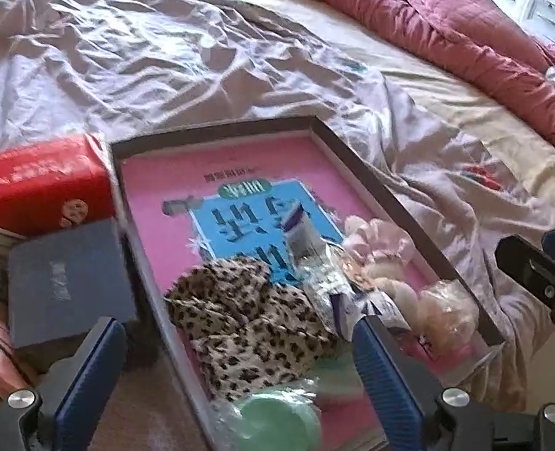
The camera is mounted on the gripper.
From the camera's viewpoint, is point (x=406, y=221) closer in than point (x=37, y=0)? Reply YES or NO. YES.
From the camera's viewpoint, is point (x=315, y=66) closer in than point (x=354, y=205)? Reply YES or NO. NO.
From the camera's viewpoint, is point (x=351, y=189) closer in than point (x=497, y=35)? Reply YES or NO. YES.
quick q: point (x=169, y=21) under 50 centimeters from the cam? Reply YES or NO. NO.
Estimate the true distance between point (x=497, y=35) and point (x=351, y=189). I need it in centimetres. Around 74.8 centimeters.
Checking: how far is point (x=169, y=21) from point (x=37, y=0), in centimetres? Around 27.4 centimeters.
